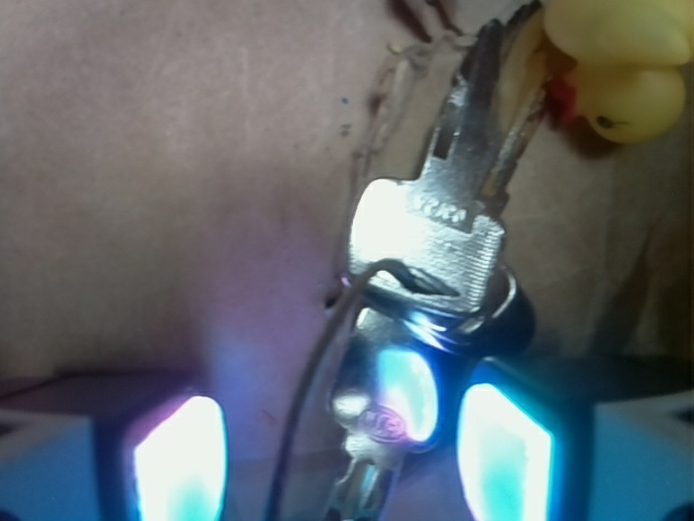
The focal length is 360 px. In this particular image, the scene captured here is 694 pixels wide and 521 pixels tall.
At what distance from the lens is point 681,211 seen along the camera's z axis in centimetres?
7.1

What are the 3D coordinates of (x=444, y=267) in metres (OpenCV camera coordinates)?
(0.017, 0.001, 0.064)

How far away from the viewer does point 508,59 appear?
62mm

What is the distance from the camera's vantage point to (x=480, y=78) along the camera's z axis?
62mm

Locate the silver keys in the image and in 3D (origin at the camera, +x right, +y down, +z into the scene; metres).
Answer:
[434,232], at (0.015, -0.005, 0.064)

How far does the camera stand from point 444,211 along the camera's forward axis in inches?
2.53

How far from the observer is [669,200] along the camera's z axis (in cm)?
7.2

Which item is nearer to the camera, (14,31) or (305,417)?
(14,31)

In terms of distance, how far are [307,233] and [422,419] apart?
0.134ft

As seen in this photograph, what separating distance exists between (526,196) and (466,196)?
0.016m

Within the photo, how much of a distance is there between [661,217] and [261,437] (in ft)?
0.306

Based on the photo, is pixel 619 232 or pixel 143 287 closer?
pixel 143 287

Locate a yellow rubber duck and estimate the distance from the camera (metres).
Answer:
(625,63), 0.050 metres

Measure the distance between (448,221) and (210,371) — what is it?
0.049 m

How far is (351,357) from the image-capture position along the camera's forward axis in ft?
0.217

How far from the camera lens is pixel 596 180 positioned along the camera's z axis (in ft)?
0.242

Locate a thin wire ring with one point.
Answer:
(304, 375)

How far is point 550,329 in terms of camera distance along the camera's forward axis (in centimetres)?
7.7

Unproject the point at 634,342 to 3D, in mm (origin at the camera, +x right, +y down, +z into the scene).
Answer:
(60, 17, 72)

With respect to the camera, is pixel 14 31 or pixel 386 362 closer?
pixel 14 31
